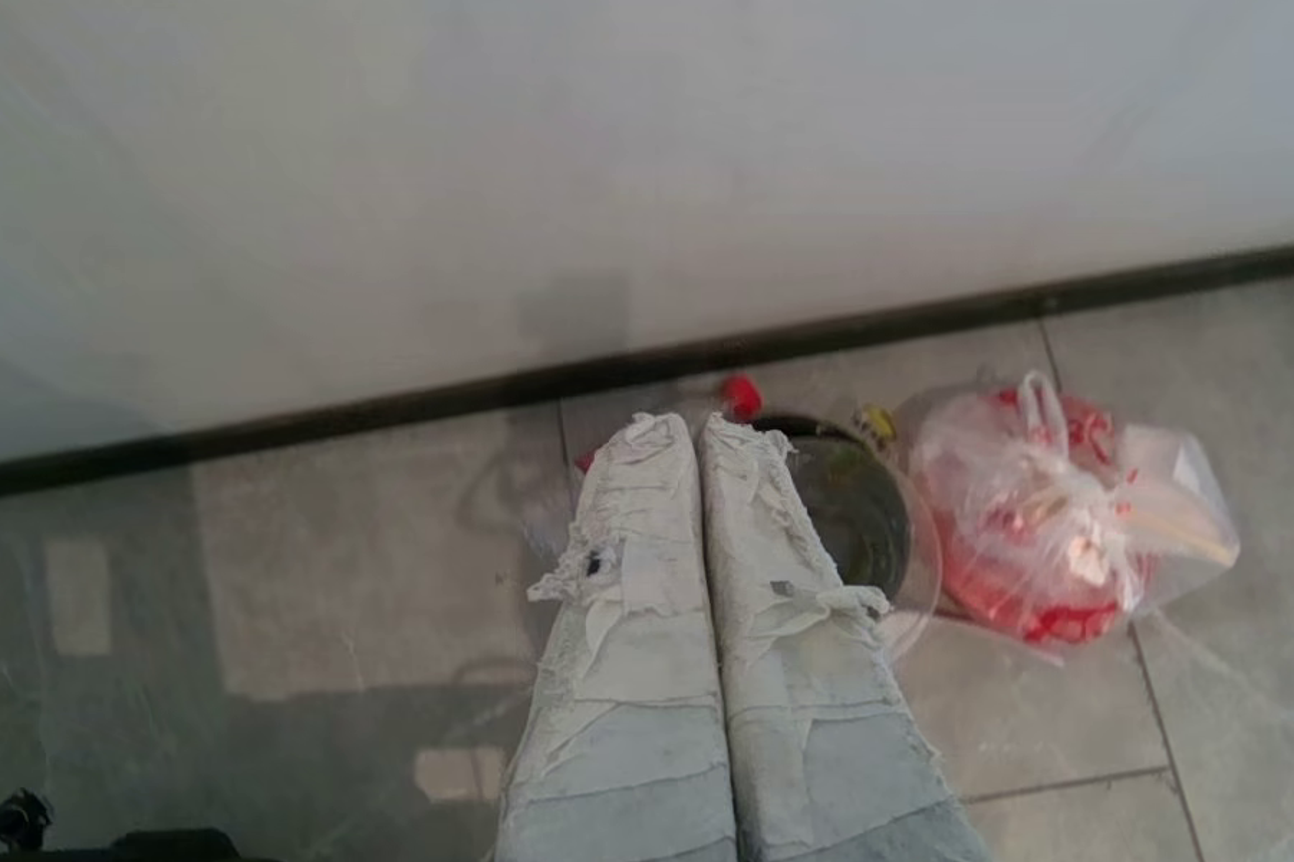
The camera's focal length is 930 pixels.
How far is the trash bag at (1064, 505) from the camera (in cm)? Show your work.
Physical size ~ 18.9 cm
Opposite edges: (938, 545), (1206, 461)
Apparent size = sqrt((1206 - 938)**2 + (545 - 461)**2) = 281 px
Distance = focal length * physical size / apparent size = 930 * 18.9 / 281 = 62.6 cm
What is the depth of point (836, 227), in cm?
60.6
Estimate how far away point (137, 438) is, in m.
0.750
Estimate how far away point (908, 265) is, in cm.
67.7
